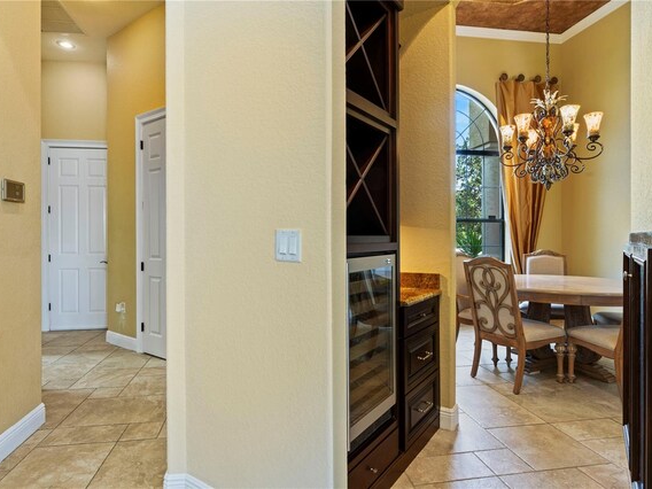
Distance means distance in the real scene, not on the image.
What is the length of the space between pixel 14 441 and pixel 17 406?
0.62 feet

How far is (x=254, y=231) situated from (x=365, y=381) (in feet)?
2.80

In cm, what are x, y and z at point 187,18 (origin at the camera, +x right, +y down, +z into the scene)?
(-62, -100, 177)

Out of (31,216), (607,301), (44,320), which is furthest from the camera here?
(44,320)

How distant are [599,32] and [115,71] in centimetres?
584

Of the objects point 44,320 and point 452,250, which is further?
point 44,320

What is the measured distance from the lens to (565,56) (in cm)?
572

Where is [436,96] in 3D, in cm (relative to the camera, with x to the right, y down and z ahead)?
(69, -93, 253)

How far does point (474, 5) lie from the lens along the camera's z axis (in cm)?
495

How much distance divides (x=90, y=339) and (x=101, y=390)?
1.87m

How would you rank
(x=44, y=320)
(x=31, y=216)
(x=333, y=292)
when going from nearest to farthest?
(x=333, y=292), (x=31, y=216), (x=44, y=320)

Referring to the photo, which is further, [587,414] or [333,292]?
[587,414]

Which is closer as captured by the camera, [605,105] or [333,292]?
[333,292]

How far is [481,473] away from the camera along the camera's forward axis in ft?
6.83

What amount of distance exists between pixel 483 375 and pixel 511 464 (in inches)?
56.9

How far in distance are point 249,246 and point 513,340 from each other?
2493 millimetres

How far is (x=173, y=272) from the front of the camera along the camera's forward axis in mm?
1789

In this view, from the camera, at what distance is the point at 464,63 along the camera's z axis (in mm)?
5635

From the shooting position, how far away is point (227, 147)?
1659mm

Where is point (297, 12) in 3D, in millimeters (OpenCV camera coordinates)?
(-104, -855, 1471)

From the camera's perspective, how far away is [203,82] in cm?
172

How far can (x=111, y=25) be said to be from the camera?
4.15 metres

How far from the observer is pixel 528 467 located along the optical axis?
2.15 meters
